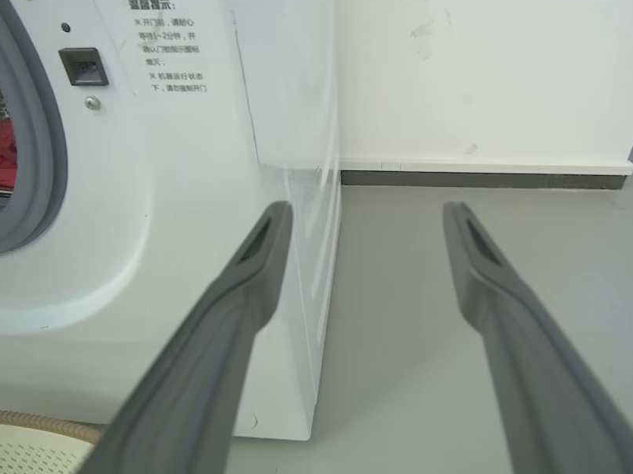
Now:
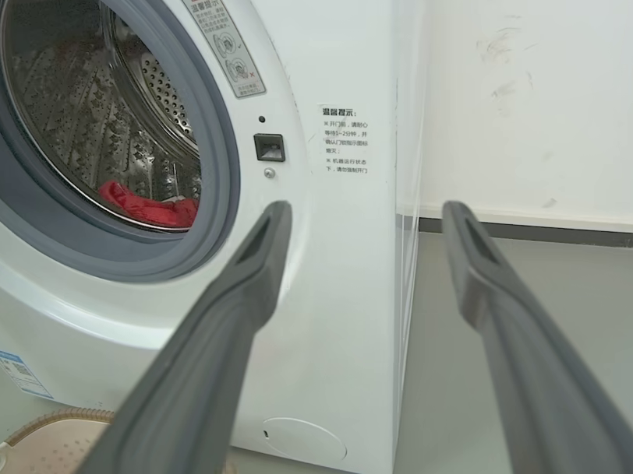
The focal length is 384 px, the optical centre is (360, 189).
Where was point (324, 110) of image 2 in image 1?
[131, 3]
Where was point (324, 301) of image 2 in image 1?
[192, 260]
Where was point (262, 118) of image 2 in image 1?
[66, 26]
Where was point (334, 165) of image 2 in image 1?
[161, 82]
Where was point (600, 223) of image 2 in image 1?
[520, 167]
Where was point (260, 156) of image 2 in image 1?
[74, 79]
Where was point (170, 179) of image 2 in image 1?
hidden
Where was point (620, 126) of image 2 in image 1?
[538, 66]
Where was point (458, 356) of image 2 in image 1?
[382, 308]
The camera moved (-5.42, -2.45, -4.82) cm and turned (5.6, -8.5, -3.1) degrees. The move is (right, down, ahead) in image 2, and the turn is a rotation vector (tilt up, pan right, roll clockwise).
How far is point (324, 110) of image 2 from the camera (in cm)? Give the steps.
In image 1: (131, 3)
Lens distortion: small
Corrected for the turn = (131, 3) rotated by (-5.6, 8.5, 3.1) degrees = (218, 49)
Parallax in x = 218 - 324 = -106 px
Pixels from centre = 218 - 360 = -142 px
Depth = (focal length * move right - pixels from centre * move ahead) / parallax = (384 * (-5.42) - (-142) * (-4.82)) / (-106) = (-2081.28 - 684.44) / (-106) = -2765.72 / (-106) = 26.1 cm
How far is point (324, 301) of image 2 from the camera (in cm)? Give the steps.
In image 1: (192, 260)
Lens distortion: small
Corrected for the turn = (192, 260) rotated by (-5.6, 8.5, 3.1) degrees = (249, 287)
Parallax in x = 249 - 324 = -75 px
Pixels from centre = 249 - 360 = -111 px
Depth = (focal length * move right - pixels from centre * move ahead) / parallax = (384 * (-5.42) - (-111) * (-4.82)) / (-75) = (-2081.28 - 535.02) / (-75) = -2616.3 / (-75) = 34.9 cm
